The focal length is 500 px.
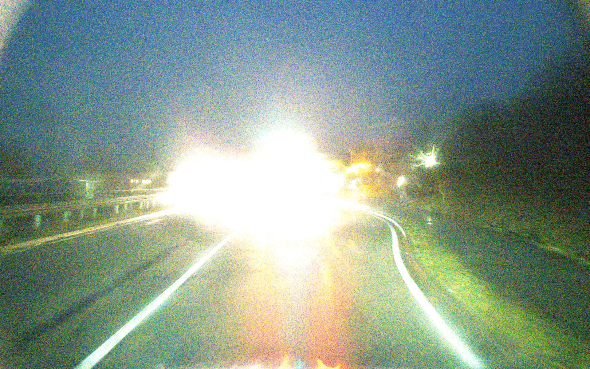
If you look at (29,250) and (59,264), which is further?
(29,250)

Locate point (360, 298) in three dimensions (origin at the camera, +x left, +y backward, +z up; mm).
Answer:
(-842, -6914, -1552)

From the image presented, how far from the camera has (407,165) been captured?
2091 inches

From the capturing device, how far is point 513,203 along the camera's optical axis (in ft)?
78.3

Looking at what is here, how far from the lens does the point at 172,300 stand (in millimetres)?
6821

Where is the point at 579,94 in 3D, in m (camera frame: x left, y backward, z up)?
(-12.01, -21.32, 3.57)

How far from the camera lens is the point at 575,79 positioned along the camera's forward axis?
18.7 metres

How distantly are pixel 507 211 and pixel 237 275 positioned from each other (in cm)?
1787

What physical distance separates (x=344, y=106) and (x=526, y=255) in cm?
5282

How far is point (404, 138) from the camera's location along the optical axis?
52843mm

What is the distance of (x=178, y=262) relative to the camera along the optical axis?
9.70 meters

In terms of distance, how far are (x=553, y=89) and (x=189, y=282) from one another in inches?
1176

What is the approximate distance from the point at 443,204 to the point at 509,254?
24201 mm

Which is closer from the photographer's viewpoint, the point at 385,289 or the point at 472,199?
the point at 385,289

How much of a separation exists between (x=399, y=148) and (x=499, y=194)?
25.3m

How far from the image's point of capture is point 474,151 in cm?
3997

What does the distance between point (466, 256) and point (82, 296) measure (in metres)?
7.30

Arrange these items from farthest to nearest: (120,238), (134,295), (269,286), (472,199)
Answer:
(472,199) → (120,238) → (269,286) → (134,295)

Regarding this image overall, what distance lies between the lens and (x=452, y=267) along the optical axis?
8.95m

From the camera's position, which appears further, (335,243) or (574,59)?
(574,59)

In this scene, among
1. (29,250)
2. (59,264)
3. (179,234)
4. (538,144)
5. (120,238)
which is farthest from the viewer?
(538,144)

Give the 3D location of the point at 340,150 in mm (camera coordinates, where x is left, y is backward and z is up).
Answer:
(-5173, -62766, 3685)

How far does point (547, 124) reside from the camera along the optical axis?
81.8 feet
